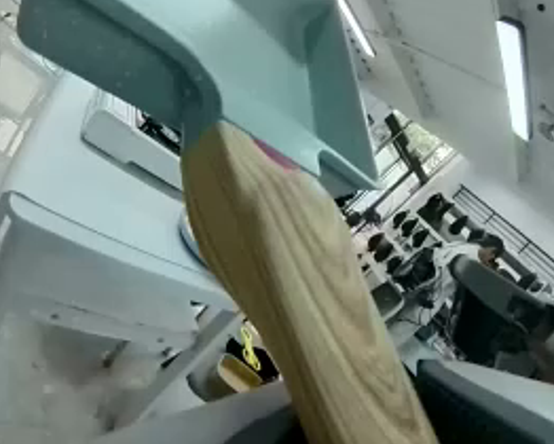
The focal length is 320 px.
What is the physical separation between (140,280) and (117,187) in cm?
22.5

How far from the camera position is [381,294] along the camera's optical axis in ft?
7.308

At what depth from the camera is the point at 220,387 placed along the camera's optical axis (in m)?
0.910

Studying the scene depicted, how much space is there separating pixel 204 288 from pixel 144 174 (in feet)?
1.121

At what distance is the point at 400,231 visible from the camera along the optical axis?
357.5 centimetres

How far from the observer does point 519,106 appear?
190.9 centimetres

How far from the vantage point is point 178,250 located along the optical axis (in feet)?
2.287

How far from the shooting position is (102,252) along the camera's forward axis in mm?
527

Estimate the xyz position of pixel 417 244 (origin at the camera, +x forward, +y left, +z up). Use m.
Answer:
(3.357, -1.565, -0.262)

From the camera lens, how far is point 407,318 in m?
2.121

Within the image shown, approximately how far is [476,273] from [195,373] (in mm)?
888

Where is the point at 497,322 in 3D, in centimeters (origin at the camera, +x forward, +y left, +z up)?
(24.8, -20.6, -10.2)

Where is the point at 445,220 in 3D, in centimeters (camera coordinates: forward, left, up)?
(324.6, -187.1, 0.9)

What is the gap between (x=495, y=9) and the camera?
155.6cm

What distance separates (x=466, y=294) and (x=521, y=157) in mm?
3757

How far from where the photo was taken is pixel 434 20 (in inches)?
105.89

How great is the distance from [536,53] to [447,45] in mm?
1277
